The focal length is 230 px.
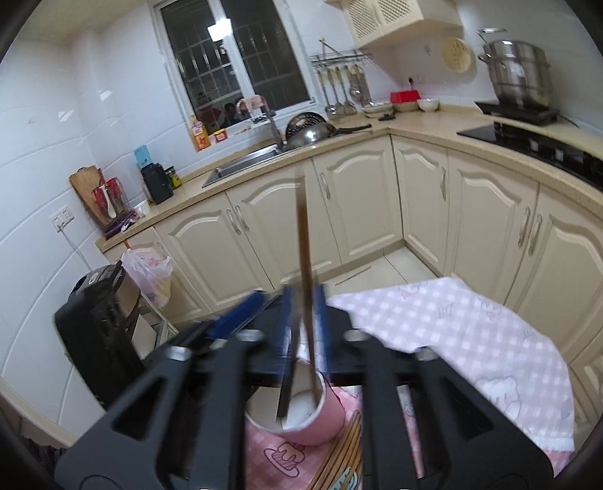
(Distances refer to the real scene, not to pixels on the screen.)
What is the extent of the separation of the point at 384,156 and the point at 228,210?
2.693 feet

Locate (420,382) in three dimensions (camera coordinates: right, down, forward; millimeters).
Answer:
(36, 46, 53)

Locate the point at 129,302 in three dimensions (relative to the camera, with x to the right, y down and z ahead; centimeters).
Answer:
(-66.2, 26.6, 67.6)

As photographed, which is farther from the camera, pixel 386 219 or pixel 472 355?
pixel 386 219

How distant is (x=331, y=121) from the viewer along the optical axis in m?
1.45

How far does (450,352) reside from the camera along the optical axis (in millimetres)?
228

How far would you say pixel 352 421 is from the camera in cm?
20.2

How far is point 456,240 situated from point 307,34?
1568 millimetres

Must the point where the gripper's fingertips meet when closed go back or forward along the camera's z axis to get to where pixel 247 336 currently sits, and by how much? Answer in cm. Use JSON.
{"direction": "back", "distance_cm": 5.4}

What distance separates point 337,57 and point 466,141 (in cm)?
117.3

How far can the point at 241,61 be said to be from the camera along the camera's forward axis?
4.116ft

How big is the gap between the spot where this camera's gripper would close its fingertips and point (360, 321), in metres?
0.24

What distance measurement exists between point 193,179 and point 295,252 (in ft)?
2.73

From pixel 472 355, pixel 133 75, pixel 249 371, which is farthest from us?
pixel 133 75

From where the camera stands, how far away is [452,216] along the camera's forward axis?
83.2 centimetres

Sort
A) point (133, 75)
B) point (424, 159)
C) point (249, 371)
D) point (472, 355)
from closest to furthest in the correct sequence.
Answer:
1. point (249, 371)
2. point (472, 355)
3. point (424, 159)
4. point (133, 75)

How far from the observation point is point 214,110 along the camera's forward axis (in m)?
1.39

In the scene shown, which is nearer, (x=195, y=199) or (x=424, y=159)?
(x=424, y=159)

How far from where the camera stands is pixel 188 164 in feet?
4.67

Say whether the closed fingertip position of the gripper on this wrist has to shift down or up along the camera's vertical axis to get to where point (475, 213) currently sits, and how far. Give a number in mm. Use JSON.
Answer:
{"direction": "up", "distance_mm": 103}

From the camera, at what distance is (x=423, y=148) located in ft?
2.79

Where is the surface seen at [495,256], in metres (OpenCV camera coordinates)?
(0.688, 0.086, 0.625)

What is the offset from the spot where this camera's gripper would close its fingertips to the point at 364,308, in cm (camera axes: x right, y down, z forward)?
(9.4, 8.3, 21.6)

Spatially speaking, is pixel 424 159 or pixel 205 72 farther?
pixel 205 72

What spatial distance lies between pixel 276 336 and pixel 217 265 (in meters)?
1.21

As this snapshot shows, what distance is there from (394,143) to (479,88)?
25.75 inches

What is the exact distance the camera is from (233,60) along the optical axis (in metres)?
1.24
